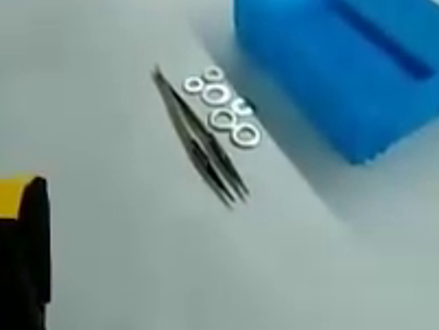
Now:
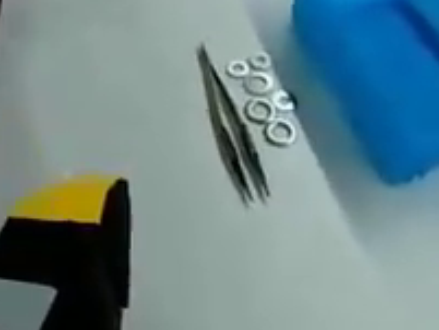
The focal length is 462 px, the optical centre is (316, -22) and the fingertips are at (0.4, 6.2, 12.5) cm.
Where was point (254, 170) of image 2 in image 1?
[229, 173]
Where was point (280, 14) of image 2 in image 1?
[223, 28]
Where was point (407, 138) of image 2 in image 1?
[363, 121]
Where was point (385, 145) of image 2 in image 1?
[344, 130]
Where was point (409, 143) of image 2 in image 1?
[366, 125]
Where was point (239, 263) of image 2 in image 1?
[231, 260]
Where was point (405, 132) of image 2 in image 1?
[360, 116]
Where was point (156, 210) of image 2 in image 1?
[143, 226]
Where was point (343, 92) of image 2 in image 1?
[296, 90]
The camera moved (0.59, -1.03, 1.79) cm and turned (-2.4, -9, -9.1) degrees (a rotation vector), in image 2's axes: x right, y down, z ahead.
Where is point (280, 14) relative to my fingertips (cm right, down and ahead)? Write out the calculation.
In image 1: (223, 28)
Lens distortion: too large to triangulate
Depth by eye ≈ 35.6 cm
Right of the camera = (x − centre x) × depth / focal length = (280 − 316) × 35.6 / 462 = -2.8 cm
Down from the camera = (y − centre y) × depth / focal length = (14 − (-22)) × 35.6 / 462 = 2.8 cm
Offset = (right, down, depth) − fingertips = (-2.8, 2.8, 35.6) − (0.4, 6.2, 12.5) = (-3.2, -3.4, 23.1) cm
Between the fingers? no
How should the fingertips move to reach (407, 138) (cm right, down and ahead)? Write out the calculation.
In image 1: (363, 121)
Lens distortion: too large to triangulate
Depth by eye ≈ 21.6 cm
Right of the camera ≈ 4.5 cm
Down from the camera ≈ 7.9 cm
Offset = (right, down, depth) − fingertips = (4.5, 7.9, 21.6) − (0.4, 6.2, 12.5) = (4.1, 1.7, 9.1) cm
Between the fingers? no
